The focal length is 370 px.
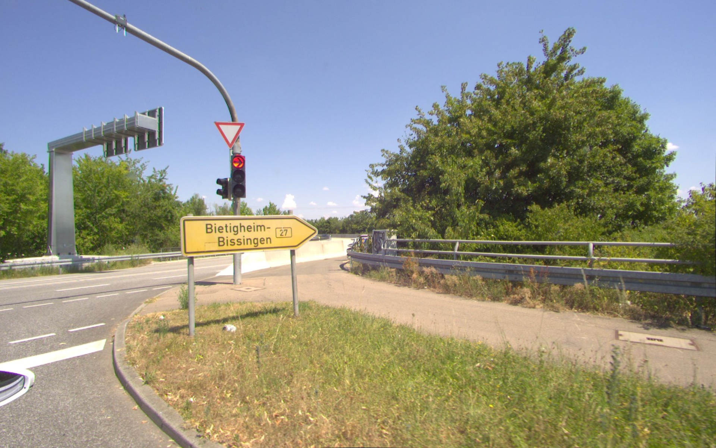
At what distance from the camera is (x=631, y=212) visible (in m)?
10.6

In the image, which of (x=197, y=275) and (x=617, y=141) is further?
(x=197, y=275)

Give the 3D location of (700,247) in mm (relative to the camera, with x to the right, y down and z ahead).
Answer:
(4903, 227, 5250)

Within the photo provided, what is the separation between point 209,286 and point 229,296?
2.22m

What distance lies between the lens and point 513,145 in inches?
415

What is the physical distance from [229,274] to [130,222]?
88.1 ft

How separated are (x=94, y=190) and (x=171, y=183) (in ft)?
21.6

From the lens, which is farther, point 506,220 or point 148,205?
point 148,205

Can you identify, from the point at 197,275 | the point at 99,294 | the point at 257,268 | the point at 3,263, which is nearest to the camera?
the point at 99,294

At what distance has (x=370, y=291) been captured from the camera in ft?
27.0

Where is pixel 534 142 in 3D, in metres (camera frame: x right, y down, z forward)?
(4.46, -2.16, 9.27)

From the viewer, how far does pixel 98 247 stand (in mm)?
29969

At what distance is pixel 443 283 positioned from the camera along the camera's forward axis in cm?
767

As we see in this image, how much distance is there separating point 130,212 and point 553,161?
35495mm

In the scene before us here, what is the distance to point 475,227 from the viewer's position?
918cm

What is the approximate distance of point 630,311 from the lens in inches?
229

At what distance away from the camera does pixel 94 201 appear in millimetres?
29224

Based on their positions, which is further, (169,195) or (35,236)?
(169,195)

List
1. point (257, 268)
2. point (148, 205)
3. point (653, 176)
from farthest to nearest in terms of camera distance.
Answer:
point (148, 205) → point (257, 268) → point (653, 176)

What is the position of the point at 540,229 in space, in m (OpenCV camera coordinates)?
(4.62, -0.02, 9.30)

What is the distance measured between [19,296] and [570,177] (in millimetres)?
14744

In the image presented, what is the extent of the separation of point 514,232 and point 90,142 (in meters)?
24.2

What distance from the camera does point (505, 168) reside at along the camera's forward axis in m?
10.6
